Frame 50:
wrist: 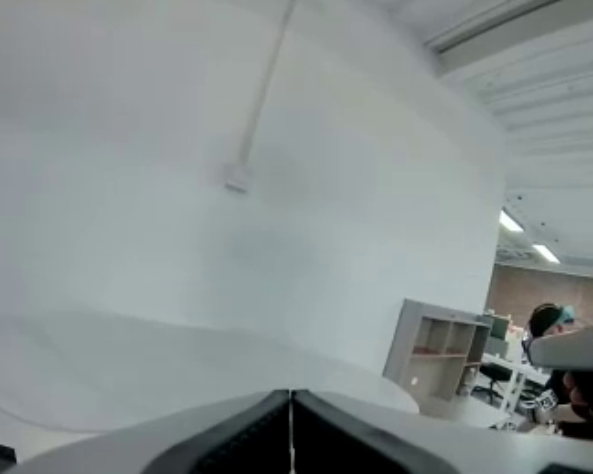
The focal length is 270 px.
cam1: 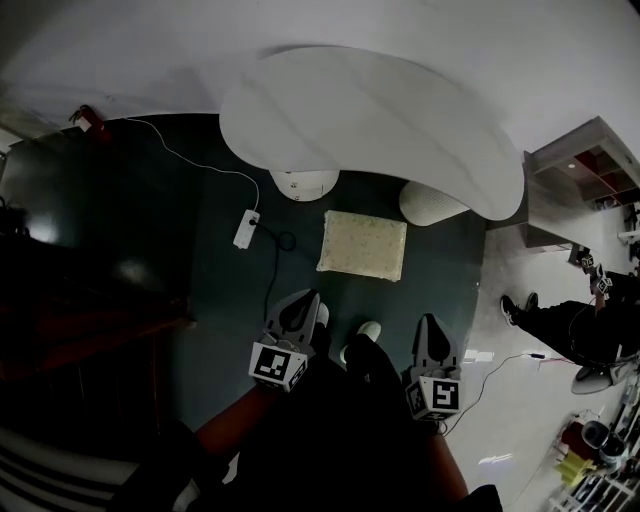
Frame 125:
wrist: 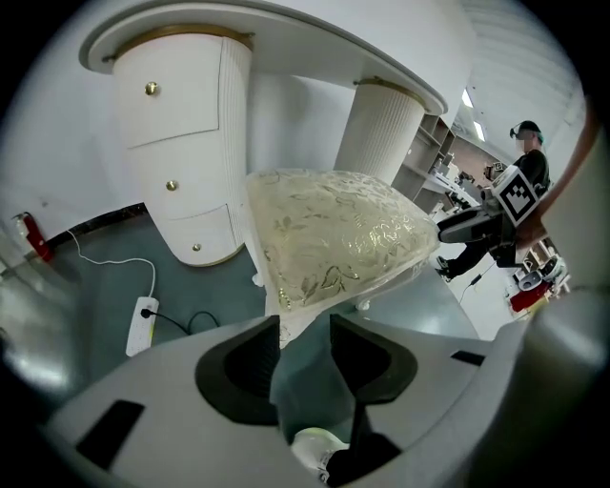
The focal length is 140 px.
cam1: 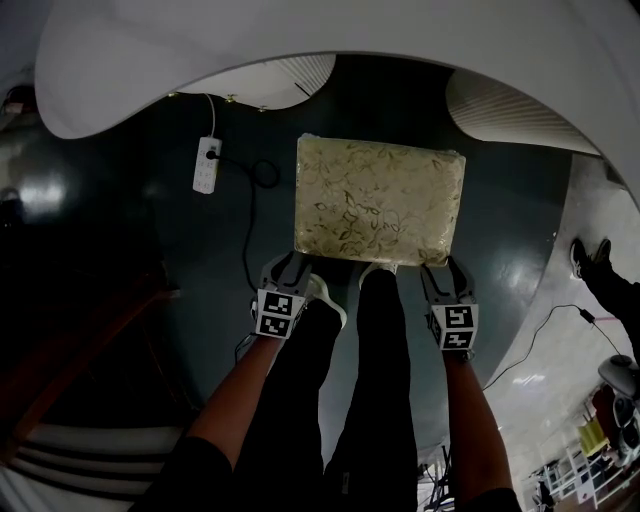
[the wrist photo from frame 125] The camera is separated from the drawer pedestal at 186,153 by 24 centimeters.
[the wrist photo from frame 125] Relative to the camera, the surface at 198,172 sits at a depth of 29 centimeters.
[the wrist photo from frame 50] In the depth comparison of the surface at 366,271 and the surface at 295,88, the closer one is the surface at 295,88.
